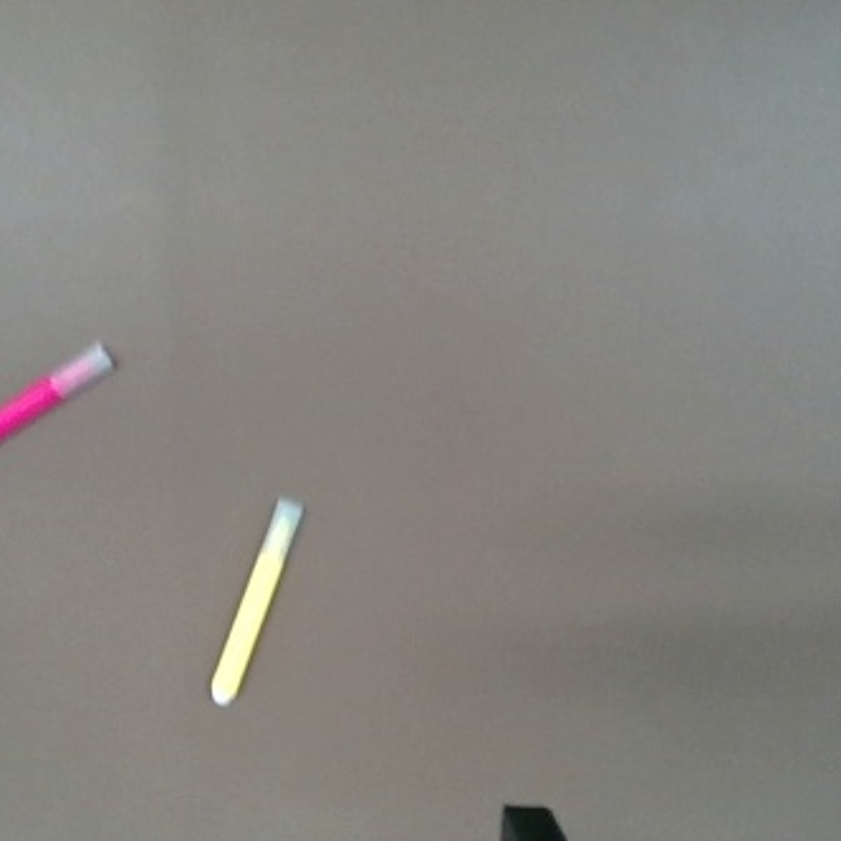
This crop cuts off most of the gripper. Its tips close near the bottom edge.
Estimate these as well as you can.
How far is the yellow pen @ [256, 602] from the end of the gripper fingers?
[a] 44 cm
[b] 149 cm
[c] 66 cm
[d] 99 cm
Answer: [a] 44 cm
